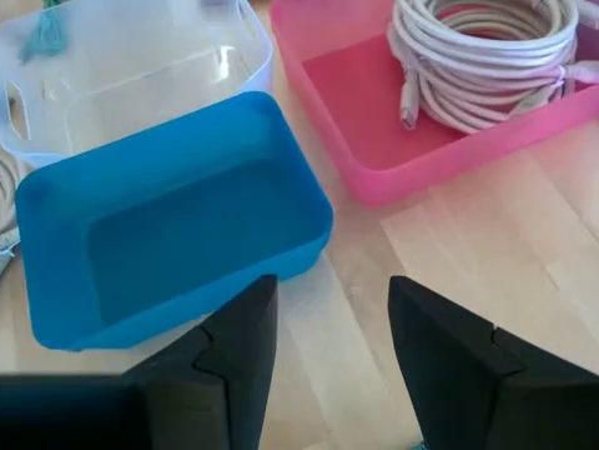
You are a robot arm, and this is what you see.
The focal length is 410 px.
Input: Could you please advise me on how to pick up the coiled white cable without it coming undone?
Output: Grip the whole coil together.
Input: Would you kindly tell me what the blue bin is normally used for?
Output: Storing and organising small items.
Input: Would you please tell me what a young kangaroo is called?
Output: A young kangaroo is called a joey.
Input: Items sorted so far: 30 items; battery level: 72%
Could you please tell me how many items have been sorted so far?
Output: So far, 30 items have been sorted.
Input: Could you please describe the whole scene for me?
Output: Three bins, one blue, one pink and one translucent, sit on a light wooden surface. The pink one holds a coiled white cable, while the blue one looks empty. Two dark gripper fingers reach in from the bottom of the view.
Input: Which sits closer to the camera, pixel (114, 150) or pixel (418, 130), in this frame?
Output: pixel (114, 150)
